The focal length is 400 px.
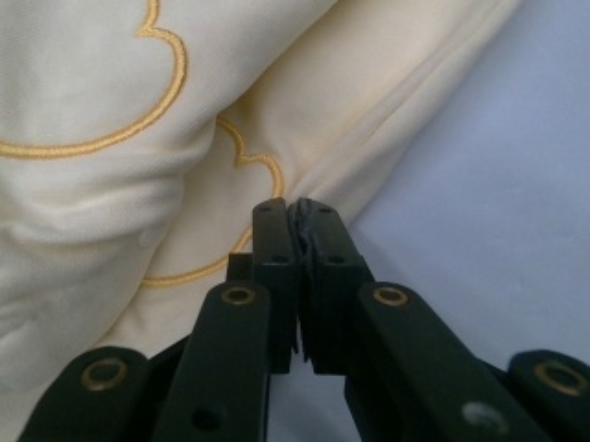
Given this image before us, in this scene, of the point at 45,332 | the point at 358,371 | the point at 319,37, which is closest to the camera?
the point at 358,371

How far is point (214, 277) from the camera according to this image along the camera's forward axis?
11.3 centimetres

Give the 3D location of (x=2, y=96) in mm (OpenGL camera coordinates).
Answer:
(-84, 36, -107)

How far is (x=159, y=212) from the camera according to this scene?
11.0 cm

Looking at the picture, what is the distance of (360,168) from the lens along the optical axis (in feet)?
0.334

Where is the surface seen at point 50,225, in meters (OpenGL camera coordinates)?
(-0.064, -0.001, -0.099)

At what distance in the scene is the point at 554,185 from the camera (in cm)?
12.0

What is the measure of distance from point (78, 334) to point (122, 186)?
0.142ft

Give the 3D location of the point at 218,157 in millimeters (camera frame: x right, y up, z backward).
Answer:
(-24, 20, -122)

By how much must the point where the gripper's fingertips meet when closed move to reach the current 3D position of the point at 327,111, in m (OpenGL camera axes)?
(0.010, 0.038, -0.003)

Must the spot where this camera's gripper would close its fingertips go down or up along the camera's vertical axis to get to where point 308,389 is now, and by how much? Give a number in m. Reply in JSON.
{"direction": "down", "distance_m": 0.036}

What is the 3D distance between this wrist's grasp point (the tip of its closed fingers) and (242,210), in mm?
17

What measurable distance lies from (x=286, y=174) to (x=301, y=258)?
0.035 m

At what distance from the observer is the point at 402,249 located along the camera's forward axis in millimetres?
115

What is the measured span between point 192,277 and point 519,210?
0.310ft

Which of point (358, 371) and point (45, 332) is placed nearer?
point (358, 371)

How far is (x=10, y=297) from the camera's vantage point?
9.7cm

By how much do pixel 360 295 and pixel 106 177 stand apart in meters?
0.070

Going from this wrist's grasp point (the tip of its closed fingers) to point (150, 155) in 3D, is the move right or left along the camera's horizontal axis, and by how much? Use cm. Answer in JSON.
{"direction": "left", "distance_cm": 3.7}

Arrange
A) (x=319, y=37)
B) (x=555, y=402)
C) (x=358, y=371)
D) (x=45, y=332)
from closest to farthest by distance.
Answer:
1. (x=555, y=402)
2. (x=358, y=371)
3. (x=45, y=332)
4. (x=319, y=37)

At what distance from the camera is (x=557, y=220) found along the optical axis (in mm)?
117

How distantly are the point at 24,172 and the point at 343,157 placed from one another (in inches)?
3.43

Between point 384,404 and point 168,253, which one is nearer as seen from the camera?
point 384,404

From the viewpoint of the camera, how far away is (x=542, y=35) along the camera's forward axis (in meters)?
0.137

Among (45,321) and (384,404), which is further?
(45,321)

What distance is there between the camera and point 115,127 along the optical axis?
0.103 metres

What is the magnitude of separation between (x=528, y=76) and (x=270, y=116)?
83 mm
